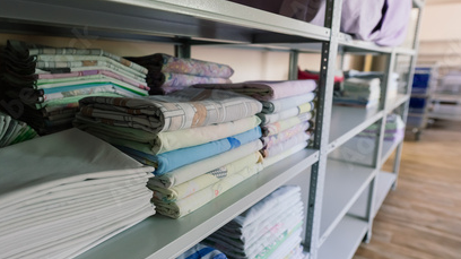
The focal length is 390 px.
farther from lens, the stack of white sheets @ <261, 244> or the stack of folded linen @ <181, 140>: stack of white sheets
the stack of folded linen @ <181, 140> - width (mm): 244
the stack of folded linen @ <181, 140> length estimate (mm): 353
